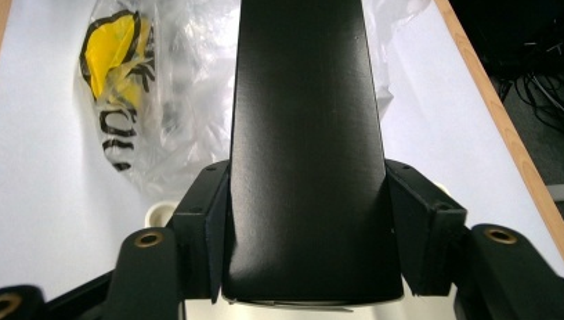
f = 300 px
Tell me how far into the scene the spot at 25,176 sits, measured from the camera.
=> 22 cm
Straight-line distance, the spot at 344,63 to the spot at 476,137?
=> 32 cm
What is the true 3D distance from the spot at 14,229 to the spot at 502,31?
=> 188 cm
